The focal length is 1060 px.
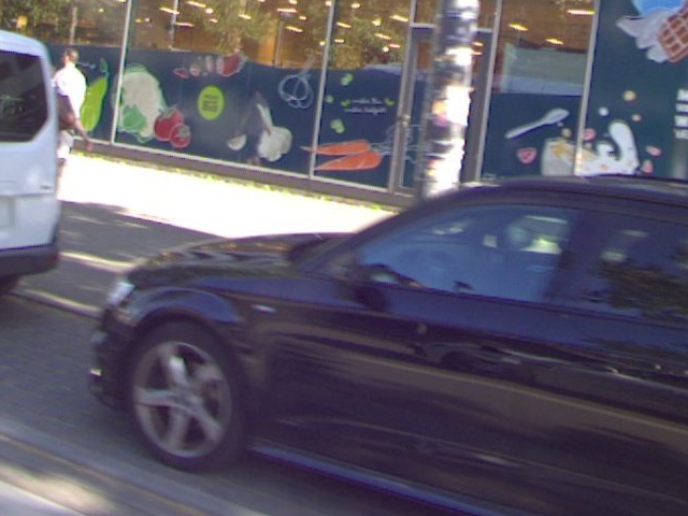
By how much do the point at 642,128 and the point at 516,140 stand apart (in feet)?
5.44

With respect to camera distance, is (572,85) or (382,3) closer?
(572,85)

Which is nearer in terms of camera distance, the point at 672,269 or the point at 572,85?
the point at 672,269

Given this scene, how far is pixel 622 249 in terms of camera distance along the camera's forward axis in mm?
3934

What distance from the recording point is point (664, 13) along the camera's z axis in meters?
12.9

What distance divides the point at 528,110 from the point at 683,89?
199cm

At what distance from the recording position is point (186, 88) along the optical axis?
55.1ft

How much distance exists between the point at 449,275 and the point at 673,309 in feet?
3.82

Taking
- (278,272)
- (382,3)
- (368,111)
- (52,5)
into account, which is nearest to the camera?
(278,272)

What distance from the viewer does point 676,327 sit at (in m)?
3.60

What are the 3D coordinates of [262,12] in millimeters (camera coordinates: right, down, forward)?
(-1577, -4599, 20302)

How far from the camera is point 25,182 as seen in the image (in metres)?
6.70

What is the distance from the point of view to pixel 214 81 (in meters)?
16.5

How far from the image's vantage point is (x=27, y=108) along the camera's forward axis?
6747mm

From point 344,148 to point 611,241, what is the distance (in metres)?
11.5

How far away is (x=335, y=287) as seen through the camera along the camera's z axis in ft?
13.9

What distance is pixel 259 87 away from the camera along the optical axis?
16.0 m

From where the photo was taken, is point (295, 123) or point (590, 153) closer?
point (590, 153)

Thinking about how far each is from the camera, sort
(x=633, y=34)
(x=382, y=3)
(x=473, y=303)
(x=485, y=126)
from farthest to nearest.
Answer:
1. (x=382, y=3)
2. (x=485, y=126)
3. (x=633, y=34)
4. (x=473, y=303)

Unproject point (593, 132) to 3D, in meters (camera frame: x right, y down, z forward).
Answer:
(3.17, -1.54, 13.38)

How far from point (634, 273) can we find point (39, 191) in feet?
13.9

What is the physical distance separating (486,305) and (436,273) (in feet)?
2.64

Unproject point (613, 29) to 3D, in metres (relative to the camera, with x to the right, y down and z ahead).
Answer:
(3.42, -2.79, 13.22)
